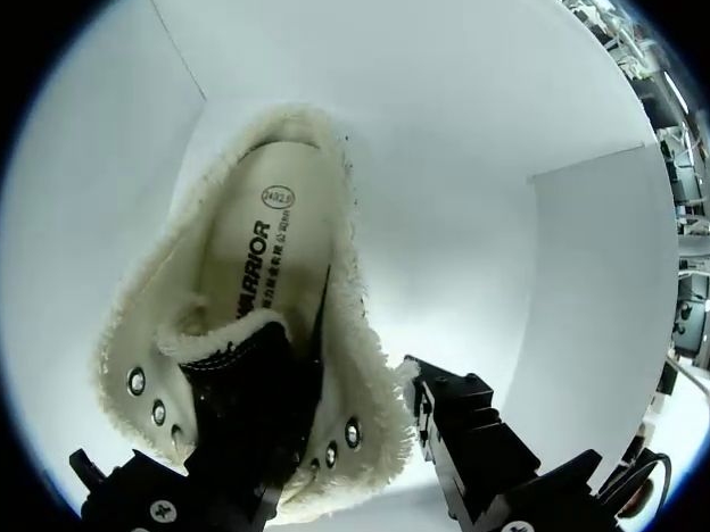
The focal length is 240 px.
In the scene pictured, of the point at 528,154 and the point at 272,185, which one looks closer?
the point at 272,185

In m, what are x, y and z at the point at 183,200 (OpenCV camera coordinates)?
(-0.107, -0.042, 0.118)

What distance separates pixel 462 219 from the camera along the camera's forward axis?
157 millimetres

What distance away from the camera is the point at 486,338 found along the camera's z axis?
16.3 cm

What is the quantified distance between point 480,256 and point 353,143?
0.119 m

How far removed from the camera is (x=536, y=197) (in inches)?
6.87

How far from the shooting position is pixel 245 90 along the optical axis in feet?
0.388

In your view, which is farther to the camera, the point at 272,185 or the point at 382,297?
the point at 382,297

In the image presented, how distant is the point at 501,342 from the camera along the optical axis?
16.7cm

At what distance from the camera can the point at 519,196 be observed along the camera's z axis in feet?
0.557

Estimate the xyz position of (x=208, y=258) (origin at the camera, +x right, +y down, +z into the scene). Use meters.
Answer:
(-0.073, -0.004, 0.104)

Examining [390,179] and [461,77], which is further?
[390,179]

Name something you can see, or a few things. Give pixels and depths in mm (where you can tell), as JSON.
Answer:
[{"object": "printed insole", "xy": [275, 246], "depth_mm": 112}, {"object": "dark tongue", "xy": [246, 371]}]

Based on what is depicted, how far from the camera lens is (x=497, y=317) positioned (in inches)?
6.49

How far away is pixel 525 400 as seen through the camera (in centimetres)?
15.2

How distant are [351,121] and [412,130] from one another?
1.74 inches

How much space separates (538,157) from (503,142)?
39 millimetres
